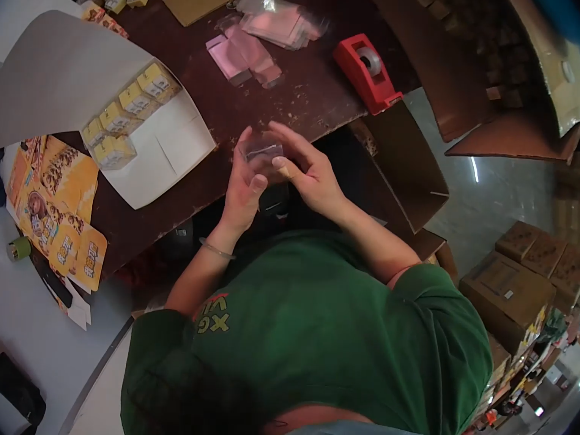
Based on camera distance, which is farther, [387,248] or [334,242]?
[334,242]

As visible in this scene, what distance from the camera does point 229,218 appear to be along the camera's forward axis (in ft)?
1.068

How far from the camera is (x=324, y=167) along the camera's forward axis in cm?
30.3

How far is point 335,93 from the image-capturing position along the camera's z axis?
0.395 m

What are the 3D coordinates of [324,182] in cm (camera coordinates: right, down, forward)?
(4.6, -4.6, 30.4)

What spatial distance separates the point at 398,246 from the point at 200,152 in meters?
0.393

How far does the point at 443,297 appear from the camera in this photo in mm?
231

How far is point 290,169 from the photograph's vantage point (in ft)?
0.971

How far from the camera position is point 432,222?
1.242 meters

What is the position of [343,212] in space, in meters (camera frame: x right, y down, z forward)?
(0.077, -0.007, 0.328)

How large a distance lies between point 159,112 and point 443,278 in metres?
0.566

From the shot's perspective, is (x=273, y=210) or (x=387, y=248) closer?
(x=387, y=248)

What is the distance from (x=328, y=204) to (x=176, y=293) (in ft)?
0.959

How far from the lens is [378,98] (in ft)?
1.156

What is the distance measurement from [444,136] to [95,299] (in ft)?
4.105

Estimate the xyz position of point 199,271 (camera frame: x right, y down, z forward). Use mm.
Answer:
(-143, 87, 345)

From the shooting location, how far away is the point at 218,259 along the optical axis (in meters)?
0.354

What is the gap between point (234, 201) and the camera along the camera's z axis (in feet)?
1.065

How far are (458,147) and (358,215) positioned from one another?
35.0 cm

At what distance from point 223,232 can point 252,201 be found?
6.6cm

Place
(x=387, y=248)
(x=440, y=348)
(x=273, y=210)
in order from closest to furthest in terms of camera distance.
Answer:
(x=440, y=348)
(x=387, y=248)
(x=273, y=210)

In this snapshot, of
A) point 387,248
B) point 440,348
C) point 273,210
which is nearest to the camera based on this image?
point 440,348
